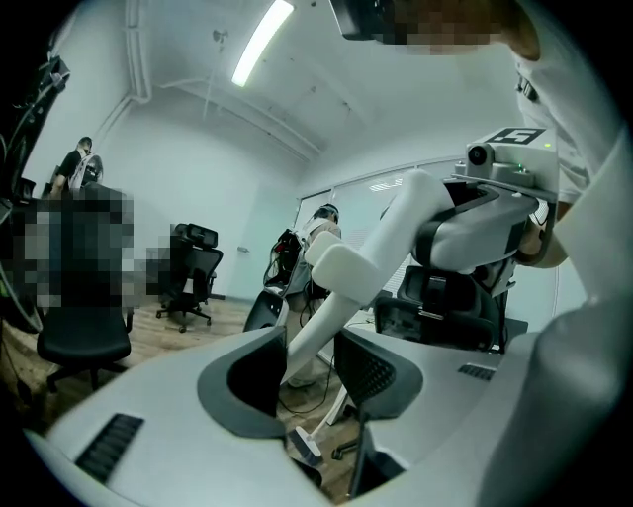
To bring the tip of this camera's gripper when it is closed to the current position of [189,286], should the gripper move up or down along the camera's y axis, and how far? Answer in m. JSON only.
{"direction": "down", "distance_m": 0.264}

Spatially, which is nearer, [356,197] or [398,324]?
[398,324]

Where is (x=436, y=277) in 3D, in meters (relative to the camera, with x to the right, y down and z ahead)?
(0.424, 0.079, 0.434)

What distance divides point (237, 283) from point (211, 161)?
2.242 metres

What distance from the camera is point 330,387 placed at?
1093 mm

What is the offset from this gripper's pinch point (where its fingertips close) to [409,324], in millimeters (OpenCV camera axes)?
(378, 229, 406)

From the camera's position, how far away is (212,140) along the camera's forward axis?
1.971 meters

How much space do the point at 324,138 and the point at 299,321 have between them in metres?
3.559

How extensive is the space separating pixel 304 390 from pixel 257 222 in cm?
262.5

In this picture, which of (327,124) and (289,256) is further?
(327,124)

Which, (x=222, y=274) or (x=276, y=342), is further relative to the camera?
(x=222, y=274)

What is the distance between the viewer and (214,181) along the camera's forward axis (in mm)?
2136

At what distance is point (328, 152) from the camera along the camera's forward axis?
2670 millimetres

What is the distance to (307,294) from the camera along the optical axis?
2.803 feet

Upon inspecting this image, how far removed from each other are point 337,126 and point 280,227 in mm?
2355

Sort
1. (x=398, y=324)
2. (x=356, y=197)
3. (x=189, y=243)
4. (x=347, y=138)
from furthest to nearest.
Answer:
(x=347, y=138) > (x=356, y=197) > (x=189, y=243) > (x=398, y=324)

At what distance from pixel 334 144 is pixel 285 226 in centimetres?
196.7

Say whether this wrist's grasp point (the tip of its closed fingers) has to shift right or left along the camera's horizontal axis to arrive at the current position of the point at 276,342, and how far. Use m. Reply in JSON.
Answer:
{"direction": "left", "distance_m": 0.032}

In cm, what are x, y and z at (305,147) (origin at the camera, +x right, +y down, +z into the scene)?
(-22.4, -244.4, 294.3)

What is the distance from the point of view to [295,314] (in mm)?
842

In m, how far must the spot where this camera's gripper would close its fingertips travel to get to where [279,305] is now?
0.708

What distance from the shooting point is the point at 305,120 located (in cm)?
239.6

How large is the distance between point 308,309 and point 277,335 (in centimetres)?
83.0

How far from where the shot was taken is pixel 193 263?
4.016 ft

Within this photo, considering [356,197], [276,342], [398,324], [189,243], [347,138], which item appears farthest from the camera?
[347,138]

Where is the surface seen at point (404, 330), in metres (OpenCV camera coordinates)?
(0.377, 0.319, 0.539)

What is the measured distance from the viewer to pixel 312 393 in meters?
0.995
